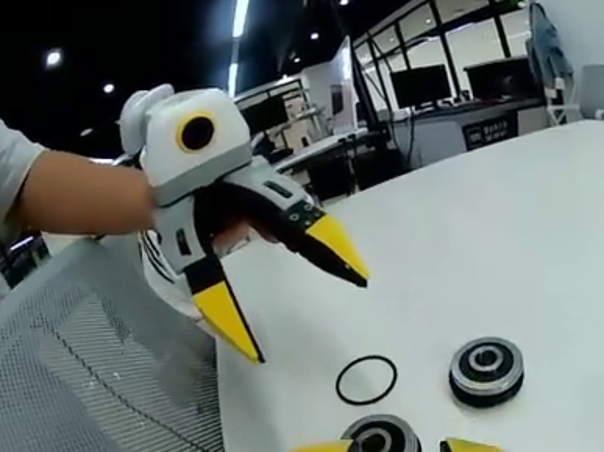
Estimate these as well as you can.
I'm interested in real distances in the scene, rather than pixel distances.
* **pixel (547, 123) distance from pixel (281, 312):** 250.7 cm
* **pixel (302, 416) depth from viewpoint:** 19.1 cm
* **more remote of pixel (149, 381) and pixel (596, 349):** pixel (149, 381)
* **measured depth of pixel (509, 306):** 20.1 cm
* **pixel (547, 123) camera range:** 187.8 cm
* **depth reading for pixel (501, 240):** 29.1 cm
